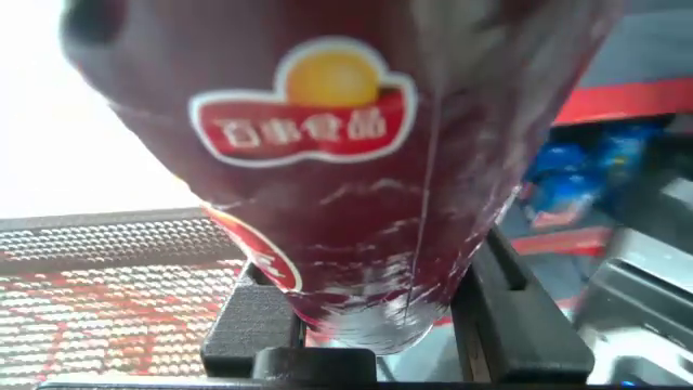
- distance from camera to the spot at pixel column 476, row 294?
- Depth: 0.082 m.
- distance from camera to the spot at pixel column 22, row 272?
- Depth: 0.422 m.
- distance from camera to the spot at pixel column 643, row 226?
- Depth: 0.452 m.
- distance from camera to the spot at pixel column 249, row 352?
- Depth: 0.071 m.
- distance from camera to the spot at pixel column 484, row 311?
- Depth: 0.077 m.
